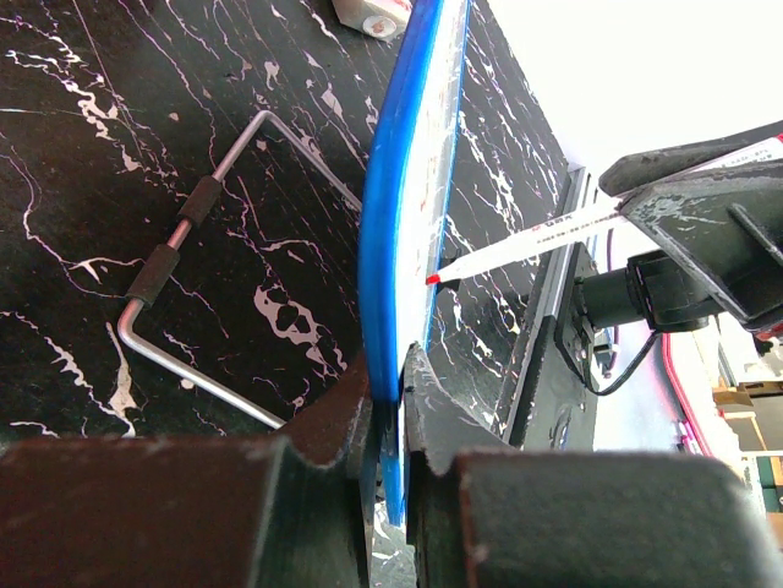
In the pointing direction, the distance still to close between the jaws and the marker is 4.9 centimeters.
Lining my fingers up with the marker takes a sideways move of 7.0 centimeters right.
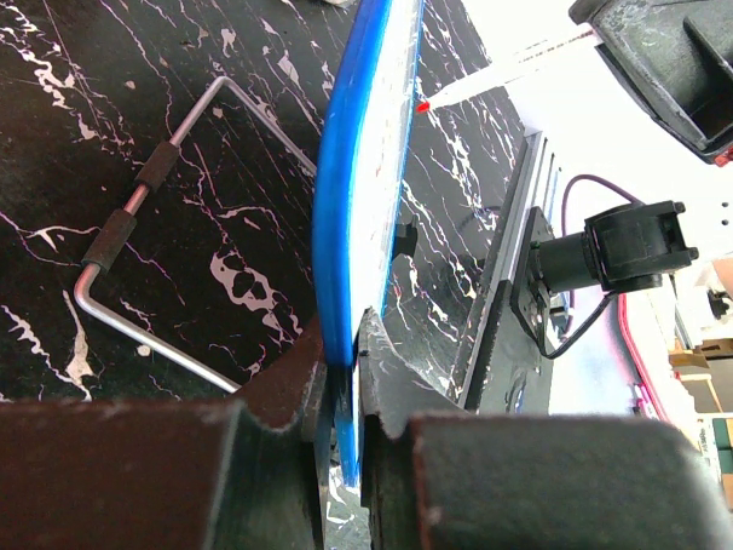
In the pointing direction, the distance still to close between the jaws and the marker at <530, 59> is 10.6 centimeters.
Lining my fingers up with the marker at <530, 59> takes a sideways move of 7.6 centimeters right.
